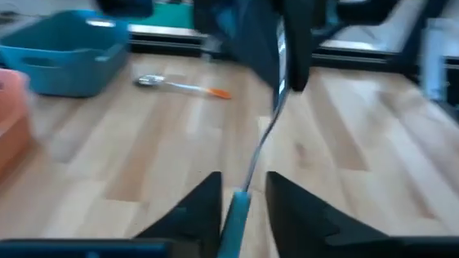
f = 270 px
Gripper needs clearance from the spoon seen at column 149, row 80. Right or left?
right

In the direction the gripper is pointing, would moving 70 centimeters take the fingertips beyond the spoon seen at column 149, row 80? (Y/N)
Y

